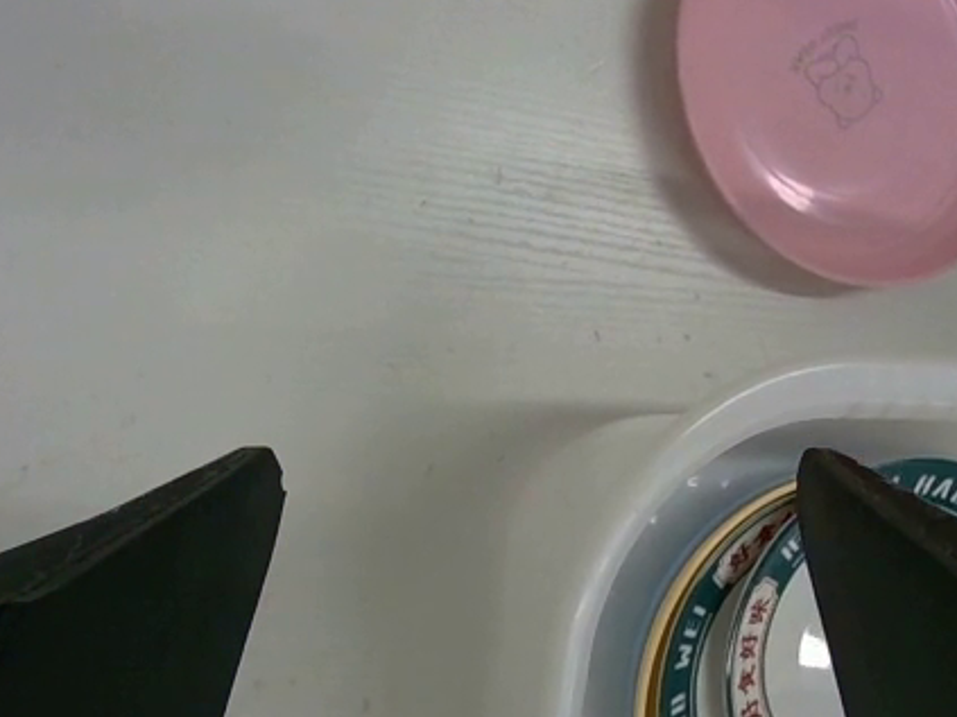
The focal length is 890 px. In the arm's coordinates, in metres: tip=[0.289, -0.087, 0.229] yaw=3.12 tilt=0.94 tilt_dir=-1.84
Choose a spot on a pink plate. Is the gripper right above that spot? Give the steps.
Pink plate: pixel (863, 41)
Spot straight below the gripper: (398, 416)
Offset right in the image ~ 0.217 m
Offset up in the image ~ 0.176 m
Image right, in the arm's axes = (cos(yaw), sin(yaw)) = (cos(3.12), sin(3.12)) = (-1.000, 0.022)
Image up, in the arm's axes = (-sin(yaw), cos(yaw)) = (-0.022, -1.000)
Move = offset right * image right + offset up * image up = 0.217 * (-1.000, 0.022) + 0.176 * (-0.022, -1.000) = (-0.221, -0.171) m
Target = tip + move = (0.289, -0.087) + (-0.221, -0.171) = (0.068, -0.258) m
Length of the move = sqrt((-0.221)**2 + (-0.171)**2) = 0.279 m
Lined up (within 0.02 m)? 0.279 >= 0.02, so no
